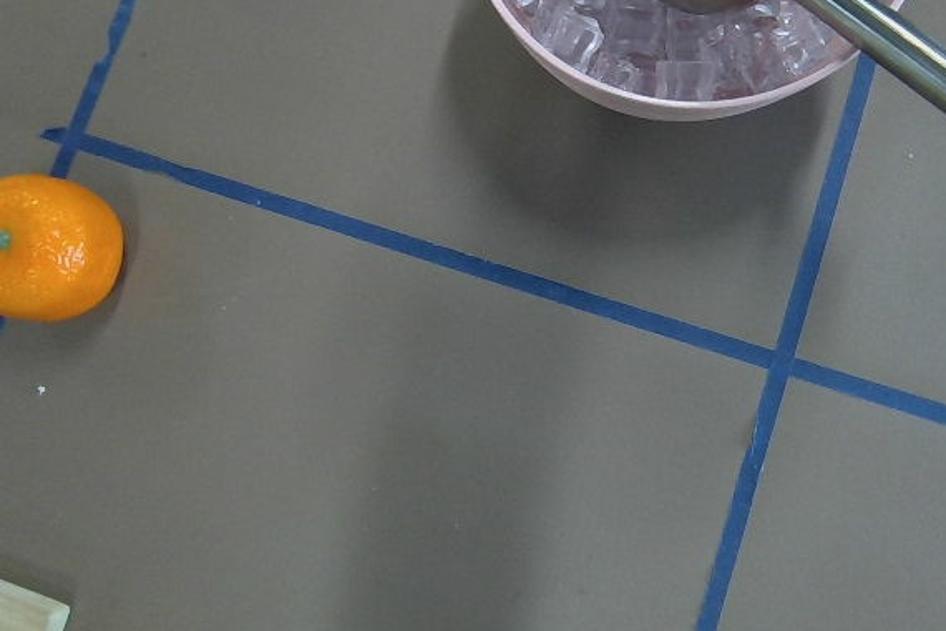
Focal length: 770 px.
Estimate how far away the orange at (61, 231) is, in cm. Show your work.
Physical size: about 6.9 cm
Edge pixels: (61, 180), (61, 319)
Size in pixels = 319 - 180 = 139 px
Depth = focal length * physical size / size in pixels = 770 * 6.9 / 139 = 38.2 cm
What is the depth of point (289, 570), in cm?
38.6
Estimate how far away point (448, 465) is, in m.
0.389
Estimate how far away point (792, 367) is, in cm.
38.8
